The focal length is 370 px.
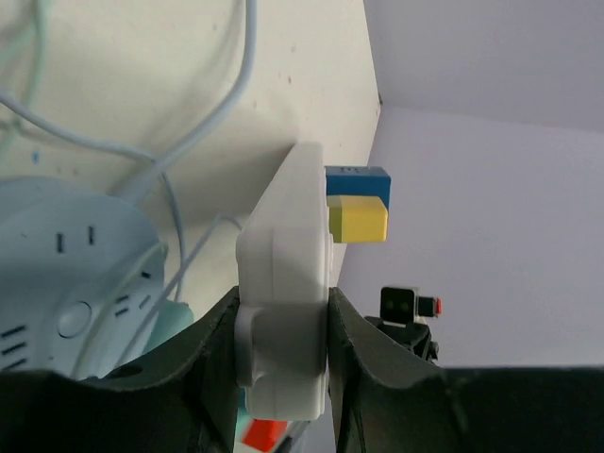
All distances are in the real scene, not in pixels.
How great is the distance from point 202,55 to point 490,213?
78.1cm

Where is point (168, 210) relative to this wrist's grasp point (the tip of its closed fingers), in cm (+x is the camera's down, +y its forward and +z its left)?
(-3.6, 7.4, 7.6)

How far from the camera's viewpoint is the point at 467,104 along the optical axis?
80.7 centimetres

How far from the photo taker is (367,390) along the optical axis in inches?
2.42

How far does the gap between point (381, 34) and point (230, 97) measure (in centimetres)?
49.7

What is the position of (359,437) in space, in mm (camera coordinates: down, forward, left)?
(40, 70, -10)

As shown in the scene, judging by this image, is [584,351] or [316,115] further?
[584,351]

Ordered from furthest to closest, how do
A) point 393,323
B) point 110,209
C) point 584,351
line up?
point 584,351 → point 393,323 → point 110,209

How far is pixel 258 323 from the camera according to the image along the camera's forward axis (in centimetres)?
11.8

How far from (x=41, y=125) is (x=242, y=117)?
0.155 m

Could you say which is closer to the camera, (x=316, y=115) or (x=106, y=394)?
(x=106, y=394)

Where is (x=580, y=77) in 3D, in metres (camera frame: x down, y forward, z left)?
(-0.254, 0.609, -0.457)

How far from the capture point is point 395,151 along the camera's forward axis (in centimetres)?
90.6

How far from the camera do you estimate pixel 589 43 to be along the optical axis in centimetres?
52.7

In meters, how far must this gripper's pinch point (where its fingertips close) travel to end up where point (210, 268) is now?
0.153

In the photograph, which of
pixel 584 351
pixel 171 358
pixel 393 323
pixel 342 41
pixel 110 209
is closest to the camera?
pixel 171 358

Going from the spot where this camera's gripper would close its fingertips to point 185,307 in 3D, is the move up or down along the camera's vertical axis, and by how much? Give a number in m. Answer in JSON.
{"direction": "down", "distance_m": 0.022}

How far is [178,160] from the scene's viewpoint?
220 mm

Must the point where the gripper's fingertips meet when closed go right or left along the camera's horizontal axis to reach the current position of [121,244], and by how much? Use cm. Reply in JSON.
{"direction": "left", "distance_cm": 7.0}

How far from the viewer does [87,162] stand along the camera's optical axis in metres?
0.162

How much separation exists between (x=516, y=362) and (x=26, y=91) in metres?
0.915

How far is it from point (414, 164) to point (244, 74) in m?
0.704

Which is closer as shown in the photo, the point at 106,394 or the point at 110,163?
the point at 106,394

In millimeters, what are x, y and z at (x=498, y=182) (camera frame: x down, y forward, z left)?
(-107, 836, -436)

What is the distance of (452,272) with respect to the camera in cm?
83.8

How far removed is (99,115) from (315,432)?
90.6 centimetres

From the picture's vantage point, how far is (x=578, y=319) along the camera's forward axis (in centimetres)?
76.2
